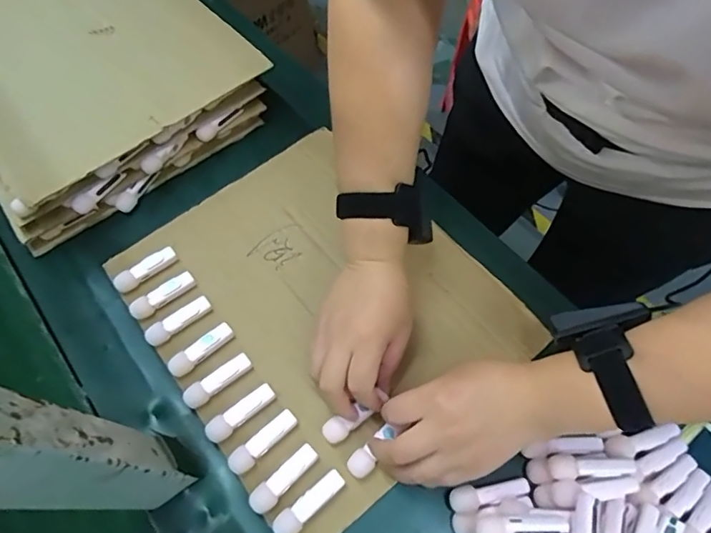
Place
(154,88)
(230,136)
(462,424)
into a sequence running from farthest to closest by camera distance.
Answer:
(154,88) → (230,136) → (462,424)

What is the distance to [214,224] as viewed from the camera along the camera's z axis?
0.54 metres

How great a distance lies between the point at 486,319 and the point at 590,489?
0.16 meters

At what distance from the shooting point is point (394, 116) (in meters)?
0.39

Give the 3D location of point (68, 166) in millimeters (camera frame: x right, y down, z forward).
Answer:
(-399, -140, 709)

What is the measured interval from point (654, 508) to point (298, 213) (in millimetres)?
406

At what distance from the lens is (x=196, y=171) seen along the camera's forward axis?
0.58 meters

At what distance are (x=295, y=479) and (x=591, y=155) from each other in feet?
1.18

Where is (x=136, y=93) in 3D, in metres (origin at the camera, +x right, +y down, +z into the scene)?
(-0.333, -0.263, 0.774)

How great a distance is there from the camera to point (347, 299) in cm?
42.4

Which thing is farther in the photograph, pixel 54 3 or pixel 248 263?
pixel 54 3

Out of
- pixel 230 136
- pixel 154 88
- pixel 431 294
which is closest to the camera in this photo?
pixel 431 294

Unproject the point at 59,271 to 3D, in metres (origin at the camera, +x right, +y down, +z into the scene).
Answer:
(-0.309, 0.006, 0.533)

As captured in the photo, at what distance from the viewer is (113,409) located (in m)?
0.46

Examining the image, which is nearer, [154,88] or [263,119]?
[263,119]

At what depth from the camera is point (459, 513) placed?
393 mm

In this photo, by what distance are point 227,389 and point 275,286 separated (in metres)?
0.11

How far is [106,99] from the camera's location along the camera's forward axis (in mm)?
739

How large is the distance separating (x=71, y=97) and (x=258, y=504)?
60.0 cm

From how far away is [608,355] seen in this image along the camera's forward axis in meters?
0.34

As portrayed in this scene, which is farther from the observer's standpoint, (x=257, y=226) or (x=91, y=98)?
(x=91, y=98)

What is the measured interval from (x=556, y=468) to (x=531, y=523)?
0.05m

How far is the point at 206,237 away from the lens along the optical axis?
1.755 ft
